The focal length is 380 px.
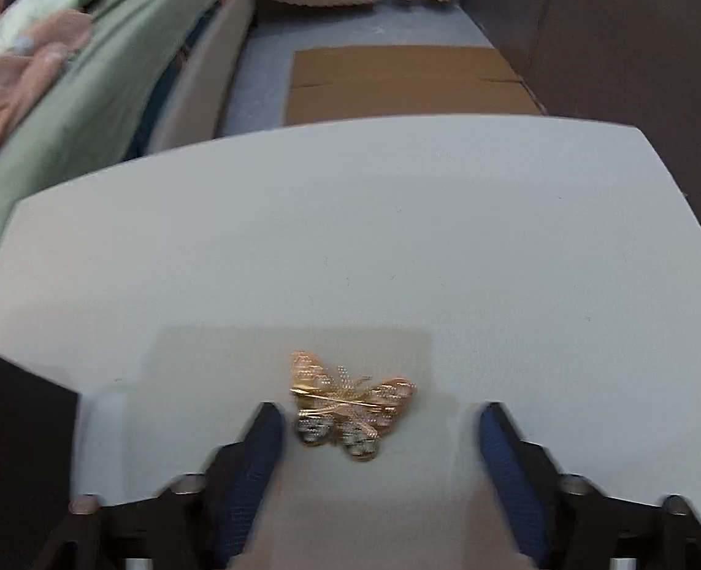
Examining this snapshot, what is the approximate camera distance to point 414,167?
16.5 cm

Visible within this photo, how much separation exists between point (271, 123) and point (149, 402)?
0.852m

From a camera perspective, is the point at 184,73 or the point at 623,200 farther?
the point at 184,73

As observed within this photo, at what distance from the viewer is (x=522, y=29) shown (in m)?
0.794

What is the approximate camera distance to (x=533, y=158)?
0.537 feet

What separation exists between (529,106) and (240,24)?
0.843m

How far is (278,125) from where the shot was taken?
0.838 metres

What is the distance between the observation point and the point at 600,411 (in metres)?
0.107

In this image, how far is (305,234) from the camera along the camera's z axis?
0.501ft

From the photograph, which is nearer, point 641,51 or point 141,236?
point 141,236

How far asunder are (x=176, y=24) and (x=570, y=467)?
29.53 inches

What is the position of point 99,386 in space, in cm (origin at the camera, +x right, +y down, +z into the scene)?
(-10.6, 3.9, 12.9)

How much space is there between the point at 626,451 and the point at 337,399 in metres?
0.106

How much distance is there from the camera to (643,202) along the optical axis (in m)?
0.147

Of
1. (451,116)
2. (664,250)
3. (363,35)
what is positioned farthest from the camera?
(363,35)

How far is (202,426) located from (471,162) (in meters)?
0.159

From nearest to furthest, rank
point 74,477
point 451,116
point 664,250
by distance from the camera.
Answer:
point 74,477 → point 664,250 → point 451,116

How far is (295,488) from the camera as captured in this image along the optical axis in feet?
0.357

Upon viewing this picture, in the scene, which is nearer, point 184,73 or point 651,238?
point 651,238

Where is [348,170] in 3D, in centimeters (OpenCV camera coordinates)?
(-0.1, -5.2, 16.7)

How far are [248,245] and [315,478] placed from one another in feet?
0.309

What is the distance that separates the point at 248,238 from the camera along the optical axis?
154 mm

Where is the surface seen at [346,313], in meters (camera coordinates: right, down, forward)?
(-0.002, 0.010, 0.135)
